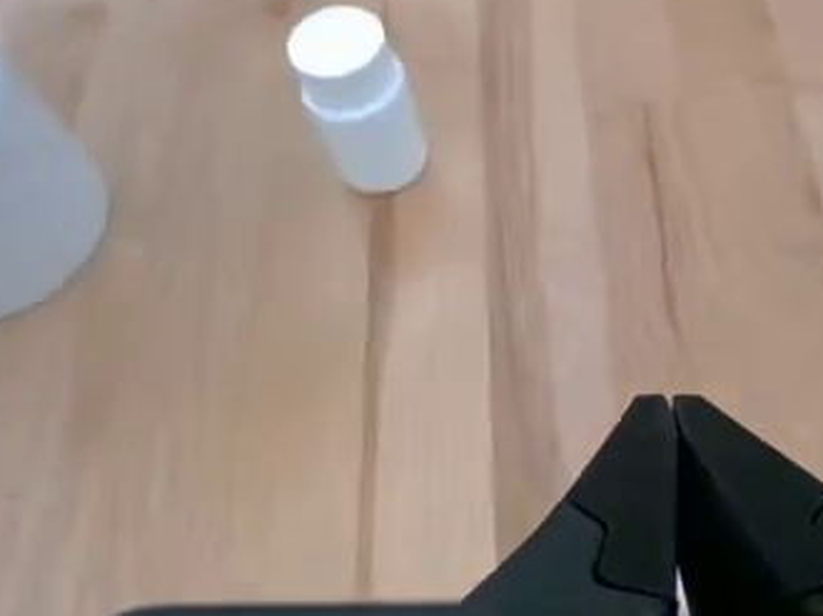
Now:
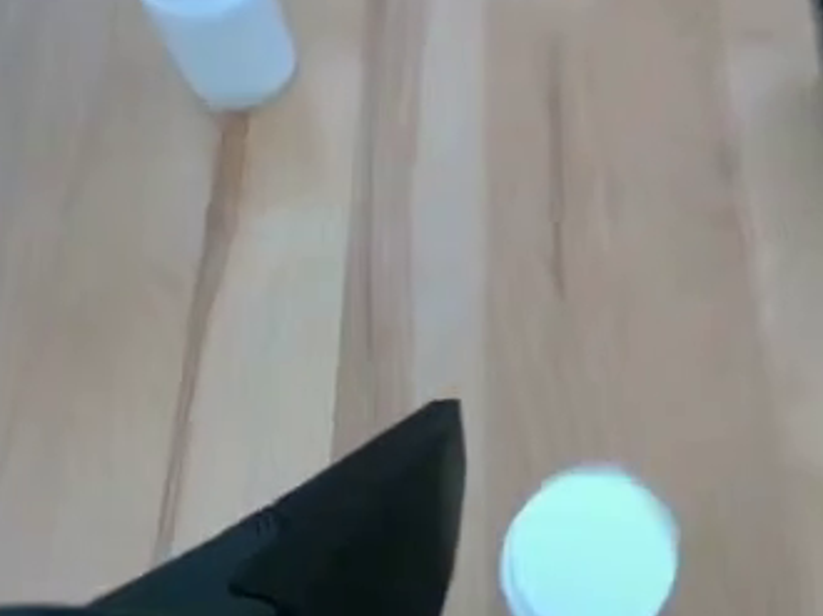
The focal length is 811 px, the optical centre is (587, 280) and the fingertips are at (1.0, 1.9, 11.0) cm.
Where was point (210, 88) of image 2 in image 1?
[362, 178]
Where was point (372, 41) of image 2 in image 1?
[490, 123]
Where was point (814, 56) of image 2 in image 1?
out of view
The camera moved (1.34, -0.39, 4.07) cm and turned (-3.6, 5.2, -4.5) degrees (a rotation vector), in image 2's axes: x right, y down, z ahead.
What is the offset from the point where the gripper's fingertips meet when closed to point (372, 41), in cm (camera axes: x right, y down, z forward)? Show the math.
Same point in image 1: (490, 123)
Lens distortion: small
Corrected for the turn = (490, 123) rotated by (3.6, -5.2, 4.5) degrees = (427, 56)
Disparity in x = 427 - 372 = 55 px
Pixels from centre = 427 - 587 = -160 px
Depth = (focal length · move right - pixels from centre · move ahead) / disparity = (811 · 1.34 - (-160) · 4.07) / 55 = (1086.74 - (-651.2)) / 55 = 1737.94 / 55 = 31.6 cm
Right of the camera = (x - centre x) · depth / focal length = (372 - 587) · 31.6 / 811 = -8.4 cm
Down from the camera = (y - centre y) · depth / focal length = (41 - 280) · 31.6 / 811 = -9.3 cm
From the fingertips = (right, down, depth) - fingertips = (-8.4, -9.3, 31.6) - (1.0, 1.9, 11.0) = (-9.4, -11.2, 20.6) cm
Would closing now pinch that exact spot? no
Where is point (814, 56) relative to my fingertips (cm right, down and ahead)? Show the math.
Same point in image 1: out of view, so can't triangulate
Depth ≈ 32.9 cm
Right of the camera = (x - centre x) · depth / focal length = (814 - 587) · 32.9 / 811 = 9.2 cm
Down from the camera = (y - centre y) · depth / focal length = (56 - 280) · 32.9 / 811 = -9.1 cm
From the fingertips = (right, down, depth) - fingertips = (9.2, -9.1, 32.9) - (1.0, 1.9, 11.0) = (8.2, -11.0, 21.9) cm
Would closing now pinch that exact spot? no
